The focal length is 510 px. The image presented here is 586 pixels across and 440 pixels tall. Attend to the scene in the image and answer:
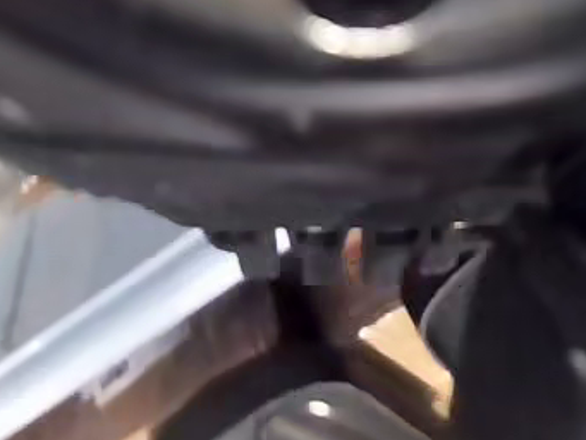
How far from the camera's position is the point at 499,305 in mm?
55

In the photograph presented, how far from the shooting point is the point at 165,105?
0.057 metres

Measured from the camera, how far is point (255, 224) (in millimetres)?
78

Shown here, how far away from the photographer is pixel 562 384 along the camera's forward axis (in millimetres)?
45

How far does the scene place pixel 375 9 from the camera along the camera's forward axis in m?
0.051

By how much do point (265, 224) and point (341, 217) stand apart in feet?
0.040

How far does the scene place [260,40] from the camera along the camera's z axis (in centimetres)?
5.3

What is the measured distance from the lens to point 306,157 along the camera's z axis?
60mm

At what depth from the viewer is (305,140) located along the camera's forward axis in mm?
58

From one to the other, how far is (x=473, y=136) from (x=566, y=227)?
0.013m

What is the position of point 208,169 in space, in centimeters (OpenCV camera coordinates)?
(-1.0, -0.6, 6.4)

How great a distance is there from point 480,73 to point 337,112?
14mm

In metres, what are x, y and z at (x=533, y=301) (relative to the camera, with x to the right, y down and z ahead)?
(0.025, 0.008, 0.050)

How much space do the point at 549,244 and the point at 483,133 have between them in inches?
0.52

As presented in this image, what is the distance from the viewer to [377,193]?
0.064 m

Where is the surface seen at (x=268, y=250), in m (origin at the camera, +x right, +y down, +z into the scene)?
(-0.005, 0.006, 0.099)
